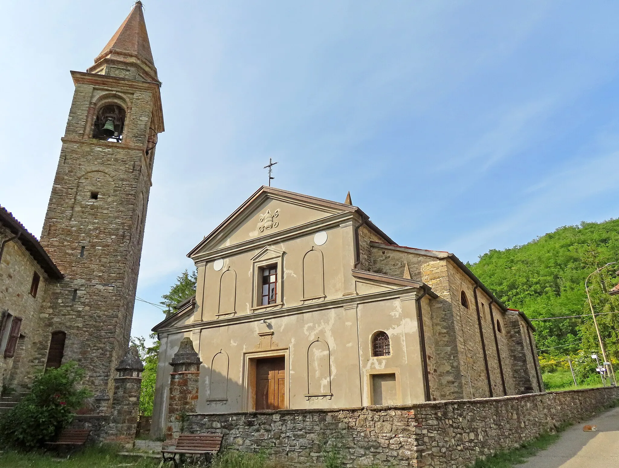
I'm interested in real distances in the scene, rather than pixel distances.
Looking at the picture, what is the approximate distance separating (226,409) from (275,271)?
5.09m

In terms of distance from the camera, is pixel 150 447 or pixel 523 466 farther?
pixel 150 447

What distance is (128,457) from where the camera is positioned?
1131 centimetres

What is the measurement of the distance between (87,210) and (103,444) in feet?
34.0

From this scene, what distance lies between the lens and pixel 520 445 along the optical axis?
1036 centimetres

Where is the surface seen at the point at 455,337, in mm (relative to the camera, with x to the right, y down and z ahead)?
(4401, 3131, 13094)

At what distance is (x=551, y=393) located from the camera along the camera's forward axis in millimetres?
13625

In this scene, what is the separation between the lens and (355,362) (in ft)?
42.4

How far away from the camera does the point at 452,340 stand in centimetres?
1305

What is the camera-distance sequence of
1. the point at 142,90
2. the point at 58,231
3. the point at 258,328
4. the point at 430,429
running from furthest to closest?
the point at 142,90 → the point at 58,231 → the point at 258,328 → the point at 430,429

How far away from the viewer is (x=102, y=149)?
20.1 metres

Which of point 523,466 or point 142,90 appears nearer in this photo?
point 523,466

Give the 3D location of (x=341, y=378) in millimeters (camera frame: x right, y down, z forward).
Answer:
(947, 4330, 13031)

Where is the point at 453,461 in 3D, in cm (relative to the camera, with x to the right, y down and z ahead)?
(265, 417, 797)

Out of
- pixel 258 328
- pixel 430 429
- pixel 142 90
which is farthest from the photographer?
pixel 142 90

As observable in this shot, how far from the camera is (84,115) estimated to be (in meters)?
20.6

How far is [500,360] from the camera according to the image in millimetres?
18141

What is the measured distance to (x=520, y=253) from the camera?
51875 millimetres

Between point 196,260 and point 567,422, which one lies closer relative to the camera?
point 567,422

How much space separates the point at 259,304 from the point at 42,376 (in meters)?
7.02

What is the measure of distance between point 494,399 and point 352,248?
6226mm

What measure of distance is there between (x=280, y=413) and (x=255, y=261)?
8.16 metres

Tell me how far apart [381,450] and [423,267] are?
798 cm
